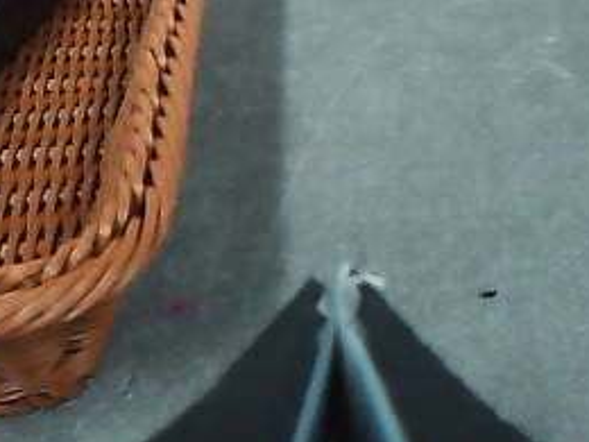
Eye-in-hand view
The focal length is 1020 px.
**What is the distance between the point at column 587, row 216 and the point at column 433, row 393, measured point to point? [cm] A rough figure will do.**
About 23 centimeters.

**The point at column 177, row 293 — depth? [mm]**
About 306 millimeters.

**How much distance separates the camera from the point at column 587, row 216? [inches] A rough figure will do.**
About 12 inches.

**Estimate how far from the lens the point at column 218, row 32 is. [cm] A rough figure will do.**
About 42 centimeters.

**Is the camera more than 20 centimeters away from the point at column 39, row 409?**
Yes.

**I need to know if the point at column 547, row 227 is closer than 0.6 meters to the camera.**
Yes.

